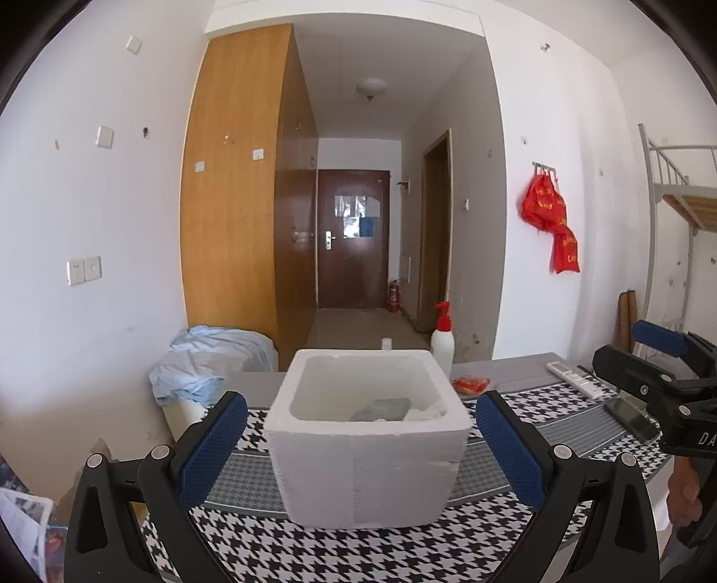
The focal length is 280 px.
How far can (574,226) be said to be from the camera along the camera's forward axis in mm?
1352

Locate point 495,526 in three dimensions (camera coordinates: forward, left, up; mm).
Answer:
(229, -165, -260)

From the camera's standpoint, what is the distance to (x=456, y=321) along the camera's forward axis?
6.842 ft

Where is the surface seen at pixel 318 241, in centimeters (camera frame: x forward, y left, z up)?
(382.3, 60.1, 99.9)

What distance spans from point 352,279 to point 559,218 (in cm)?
306.5

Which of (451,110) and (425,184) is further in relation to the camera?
(425,184)

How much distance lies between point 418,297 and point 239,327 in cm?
213.1

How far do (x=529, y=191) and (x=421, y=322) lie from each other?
200.8 centimetres

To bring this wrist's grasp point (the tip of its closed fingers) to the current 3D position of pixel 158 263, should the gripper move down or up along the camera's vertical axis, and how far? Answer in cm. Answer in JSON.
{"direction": "up", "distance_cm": 28.3}

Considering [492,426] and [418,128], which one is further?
[418,128]

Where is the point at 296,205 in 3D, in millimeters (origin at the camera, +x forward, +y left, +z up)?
(2048, 508, 852)

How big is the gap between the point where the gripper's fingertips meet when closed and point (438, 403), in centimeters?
15.2

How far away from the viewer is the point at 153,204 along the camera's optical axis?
100.6 centimetres

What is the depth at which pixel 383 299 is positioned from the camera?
13.508 ft

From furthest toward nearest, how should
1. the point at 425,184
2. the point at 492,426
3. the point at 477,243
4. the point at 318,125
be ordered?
the point at 318,125, the point at 425,184, the point at 477,243, the point at 492,426

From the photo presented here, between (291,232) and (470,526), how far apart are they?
1.971 metres

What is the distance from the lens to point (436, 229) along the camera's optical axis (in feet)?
9.115

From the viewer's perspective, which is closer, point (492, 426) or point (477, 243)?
point (492, 426)

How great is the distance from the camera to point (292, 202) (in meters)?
1.867

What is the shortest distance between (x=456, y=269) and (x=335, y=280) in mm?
2212

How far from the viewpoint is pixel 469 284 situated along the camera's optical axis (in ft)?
6.079

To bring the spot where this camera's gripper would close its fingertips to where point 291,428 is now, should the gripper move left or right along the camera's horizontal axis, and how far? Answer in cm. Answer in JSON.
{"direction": "left", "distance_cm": 5.6}

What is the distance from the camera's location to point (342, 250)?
3.883m

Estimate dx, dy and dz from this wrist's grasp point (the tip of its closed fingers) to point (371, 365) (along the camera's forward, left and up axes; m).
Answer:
(0.230, -0.014, -0.036)

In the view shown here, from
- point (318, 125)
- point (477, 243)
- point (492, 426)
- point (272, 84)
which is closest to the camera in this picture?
point (492, 426)

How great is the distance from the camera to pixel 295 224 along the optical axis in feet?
6.711

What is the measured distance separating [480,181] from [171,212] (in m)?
1.896
